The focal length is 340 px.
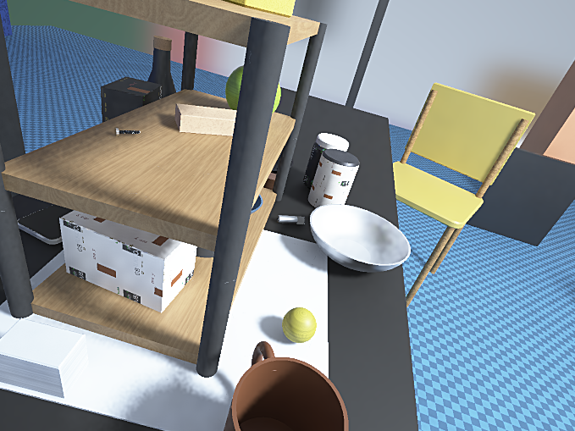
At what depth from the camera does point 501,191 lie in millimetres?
2299

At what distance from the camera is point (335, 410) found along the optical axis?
25.3cm

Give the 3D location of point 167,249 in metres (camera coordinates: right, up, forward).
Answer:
(-0.121, -0.034, 0.340)

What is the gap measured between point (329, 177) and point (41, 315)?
0.481 meters

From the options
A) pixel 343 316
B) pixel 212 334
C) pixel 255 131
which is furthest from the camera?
pixel 343 316

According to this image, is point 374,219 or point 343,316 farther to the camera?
point 374,219

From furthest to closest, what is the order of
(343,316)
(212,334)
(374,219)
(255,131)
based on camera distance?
1. (374,219)
2. (343,316)
3. (212,334)
4. (255,131)

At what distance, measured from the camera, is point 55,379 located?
0.269 metres

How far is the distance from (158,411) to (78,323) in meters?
0.126

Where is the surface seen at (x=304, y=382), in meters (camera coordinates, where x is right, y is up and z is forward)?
(0.014, -0.135, 0.275)

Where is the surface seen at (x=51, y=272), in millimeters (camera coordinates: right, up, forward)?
(-279, -67, 392)

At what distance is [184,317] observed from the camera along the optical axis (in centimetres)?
36.6

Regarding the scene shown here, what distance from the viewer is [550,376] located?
1.394 metres

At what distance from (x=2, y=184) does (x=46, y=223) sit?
0.211 meters

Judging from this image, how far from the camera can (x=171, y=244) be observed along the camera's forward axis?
0.348m

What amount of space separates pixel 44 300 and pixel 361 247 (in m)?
0.456

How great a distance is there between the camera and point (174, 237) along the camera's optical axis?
266 mm

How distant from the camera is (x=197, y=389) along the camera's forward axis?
320 millimetres

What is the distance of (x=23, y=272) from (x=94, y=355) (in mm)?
104

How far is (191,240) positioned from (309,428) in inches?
7.39

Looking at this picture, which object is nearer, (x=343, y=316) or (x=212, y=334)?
(x=212, y=334)

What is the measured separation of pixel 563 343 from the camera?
5.219ft

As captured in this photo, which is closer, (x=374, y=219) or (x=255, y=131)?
(x=255, y=131)
